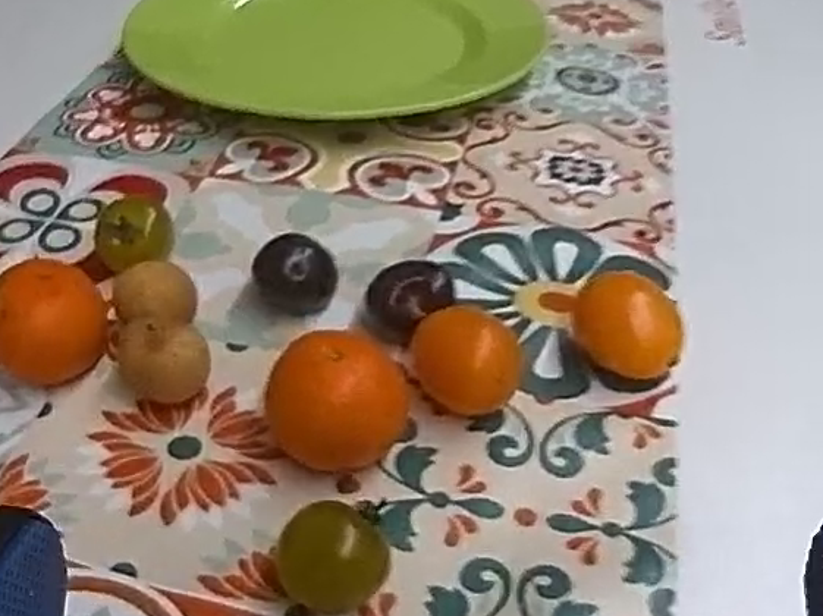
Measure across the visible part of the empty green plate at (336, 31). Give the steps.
Physical size: about 21.9 cm
Edge pixels: (119, 41), (547, 24)
Size in pixels = sqrt((547 - 119)^2 + (41 - 24)^2) = 428 px
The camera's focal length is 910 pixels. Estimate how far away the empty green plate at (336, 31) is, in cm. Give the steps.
Distance = focal length * physical size / size in pixels = 910 * 21.9 / 428 = 46.6 cm
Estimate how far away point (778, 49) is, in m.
0.516
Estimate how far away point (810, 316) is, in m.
0.315
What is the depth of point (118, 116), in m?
0.402
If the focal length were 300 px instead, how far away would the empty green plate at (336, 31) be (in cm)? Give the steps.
Distance = focal length * physical size / size in pixels = 300 * 21.9 / 428 = 15.4 cm
